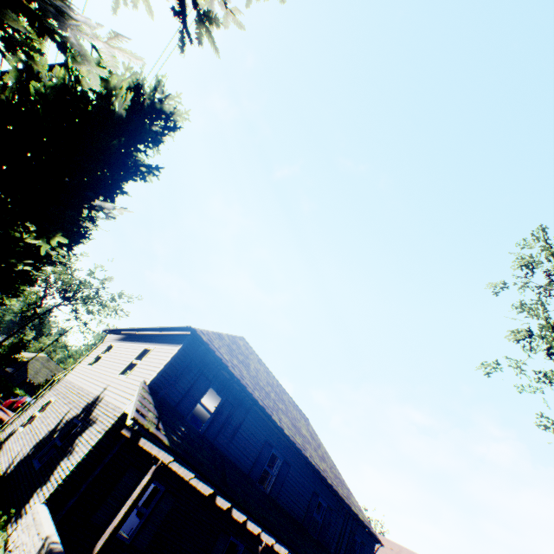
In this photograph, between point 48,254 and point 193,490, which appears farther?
point 48,254

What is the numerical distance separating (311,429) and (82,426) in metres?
16.2

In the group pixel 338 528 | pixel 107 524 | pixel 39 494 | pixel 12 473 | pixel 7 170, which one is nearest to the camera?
pixel 7 170

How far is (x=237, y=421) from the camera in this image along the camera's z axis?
12141 mm

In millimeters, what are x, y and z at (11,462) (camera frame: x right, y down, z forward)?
(-9877, 6913, 10312)

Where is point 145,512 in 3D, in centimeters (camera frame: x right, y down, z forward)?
(-431, 772, 909)

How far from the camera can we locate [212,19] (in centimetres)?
209

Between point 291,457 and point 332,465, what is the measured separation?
320 inches

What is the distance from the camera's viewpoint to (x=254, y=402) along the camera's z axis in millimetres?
12469

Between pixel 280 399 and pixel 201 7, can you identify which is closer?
pixel 201 7

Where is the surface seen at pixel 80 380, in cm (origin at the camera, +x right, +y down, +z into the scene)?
(-969, 511, 1370)

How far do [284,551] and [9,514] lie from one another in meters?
8.06

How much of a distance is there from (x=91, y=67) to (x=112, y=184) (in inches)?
168

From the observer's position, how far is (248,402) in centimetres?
1272

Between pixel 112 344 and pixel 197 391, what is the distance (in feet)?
26.5

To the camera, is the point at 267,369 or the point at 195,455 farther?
the point at 267,369

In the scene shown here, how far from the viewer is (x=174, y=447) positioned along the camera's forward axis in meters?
8.87

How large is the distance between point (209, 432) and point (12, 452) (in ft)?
25.9

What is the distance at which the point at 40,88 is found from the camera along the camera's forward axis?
15.1ft

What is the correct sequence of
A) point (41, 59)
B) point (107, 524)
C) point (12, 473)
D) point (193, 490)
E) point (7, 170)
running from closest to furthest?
point (7, 170), point (41, 59), point (193, 490), point (107, 524), point (12, 473)

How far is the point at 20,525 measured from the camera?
23.0 ft

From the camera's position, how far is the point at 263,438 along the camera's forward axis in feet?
42.8

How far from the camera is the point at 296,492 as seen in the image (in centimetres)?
1412
